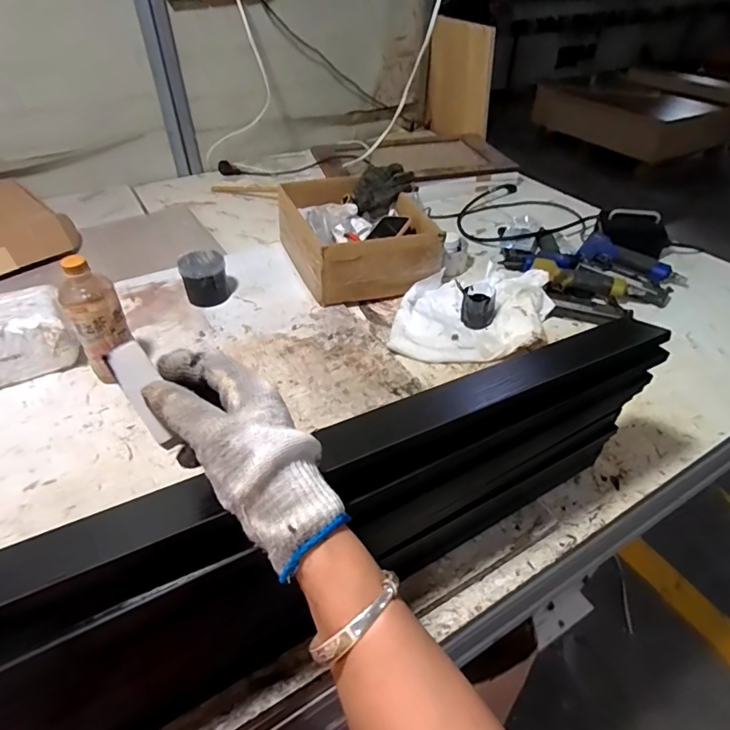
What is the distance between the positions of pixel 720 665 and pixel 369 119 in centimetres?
180.3

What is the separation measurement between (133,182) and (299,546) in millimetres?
1398

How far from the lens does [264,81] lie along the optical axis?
4.045 ft

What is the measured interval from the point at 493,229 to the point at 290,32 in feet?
2.650

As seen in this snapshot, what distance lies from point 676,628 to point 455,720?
1361 mm

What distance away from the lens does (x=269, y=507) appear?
27.1cm

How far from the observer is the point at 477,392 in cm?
43.2

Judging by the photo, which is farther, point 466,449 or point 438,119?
point 438,119

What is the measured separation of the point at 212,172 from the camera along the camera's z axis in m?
1.405

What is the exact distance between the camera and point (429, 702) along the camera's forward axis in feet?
0.779

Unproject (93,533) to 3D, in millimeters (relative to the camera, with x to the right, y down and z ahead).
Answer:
(-185, 114, 331)

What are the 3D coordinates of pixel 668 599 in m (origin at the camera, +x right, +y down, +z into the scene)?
(0.807, 0.624, 1.296)

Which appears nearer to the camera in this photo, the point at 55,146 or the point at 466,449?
the point at 466,449

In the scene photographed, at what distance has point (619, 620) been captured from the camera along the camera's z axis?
1284 mm

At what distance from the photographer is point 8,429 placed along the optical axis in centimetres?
69.0

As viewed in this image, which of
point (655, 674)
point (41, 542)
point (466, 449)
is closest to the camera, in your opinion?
point (41, 542)

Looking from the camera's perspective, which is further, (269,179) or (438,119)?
(438,119)

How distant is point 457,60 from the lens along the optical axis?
152.8cm

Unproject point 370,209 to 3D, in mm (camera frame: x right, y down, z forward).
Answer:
(12, -334, 1048)

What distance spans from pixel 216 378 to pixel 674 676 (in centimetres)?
142.1

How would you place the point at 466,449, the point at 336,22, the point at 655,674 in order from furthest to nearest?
the point at 336,22, the point at 655,674, the point at 466,449

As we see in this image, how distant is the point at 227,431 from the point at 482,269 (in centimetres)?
82.4

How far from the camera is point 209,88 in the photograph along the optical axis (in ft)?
4.231
